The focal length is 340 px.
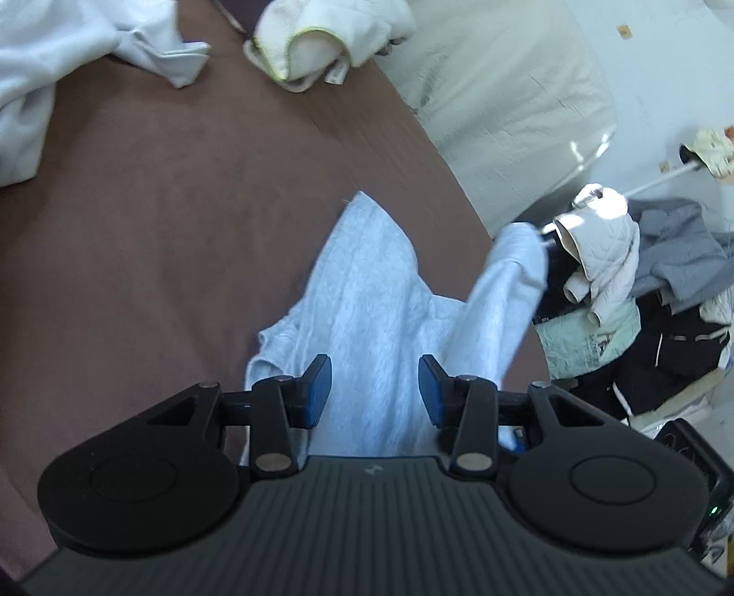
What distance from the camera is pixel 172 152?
0.179 m

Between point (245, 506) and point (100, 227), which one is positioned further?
point (100, 227)

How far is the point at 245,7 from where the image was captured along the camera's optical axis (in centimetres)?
25.4

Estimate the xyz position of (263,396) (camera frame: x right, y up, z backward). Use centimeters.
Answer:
(-3.1, -3.0, -9.1)

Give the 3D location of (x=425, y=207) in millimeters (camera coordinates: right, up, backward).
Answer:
(82, 125, -515)

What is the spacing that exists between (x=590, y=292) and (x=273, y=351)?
1278 mm

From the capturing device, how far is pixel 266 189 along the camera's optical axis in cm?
24.3

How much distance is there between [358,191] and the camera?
36.2 cm

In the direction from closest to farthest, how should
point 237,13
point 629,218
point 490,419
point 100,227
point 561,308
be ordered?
point 490,419, point 100,227, point 237,13, point 629,218, point 561,308

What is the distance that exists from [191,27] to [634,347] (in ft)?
6.438

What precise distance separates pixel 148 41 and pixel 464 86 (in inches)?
33.23

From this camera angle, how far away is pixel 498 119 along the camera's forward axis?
2.797 ft

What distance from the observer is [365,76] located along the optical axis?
53.8 centimetres

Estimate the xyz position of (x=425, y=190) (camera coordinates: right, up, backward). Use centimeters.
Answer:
(9.0, 16.4, -55.3)

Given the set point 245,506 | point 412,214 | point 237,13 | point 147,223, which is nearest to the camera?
point 245,506

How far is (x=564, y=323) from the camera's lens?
1.294 metres

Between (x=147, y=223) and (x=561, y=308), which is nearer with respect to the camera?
(x=147, y=223)

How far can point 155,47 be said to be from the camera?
153mm

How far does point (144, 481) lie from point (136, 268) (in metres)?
0.129

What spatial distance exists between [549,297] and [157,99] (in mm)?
1429

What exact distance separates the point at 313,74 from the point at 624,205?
48.21 inches

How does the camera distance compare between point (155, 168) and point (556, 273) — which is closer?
point (155, 168)

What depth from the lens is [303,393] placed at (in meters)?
0.101
